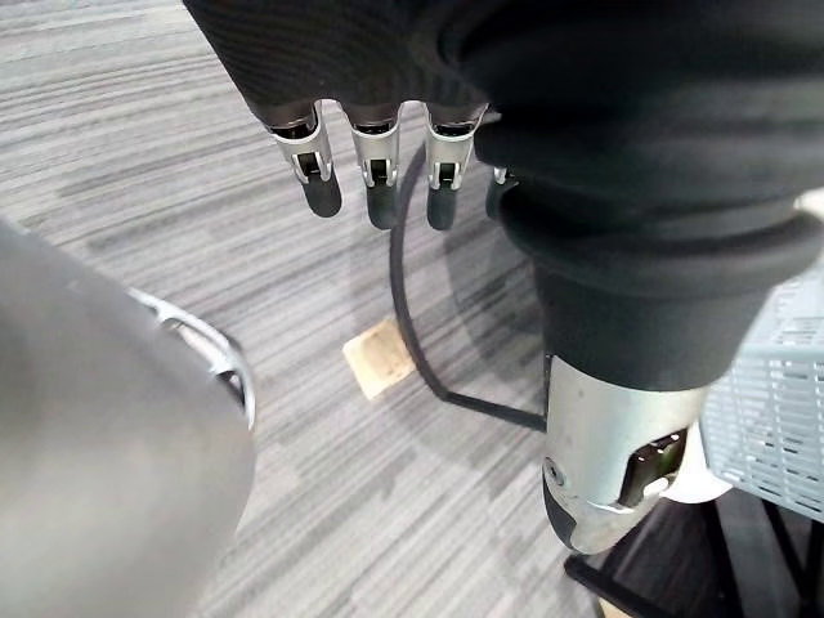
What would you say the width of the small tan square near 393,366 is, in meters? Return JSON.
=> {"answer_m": 0.087}
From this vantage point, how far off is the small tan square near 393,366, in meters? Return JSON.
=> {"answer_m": 0.597}
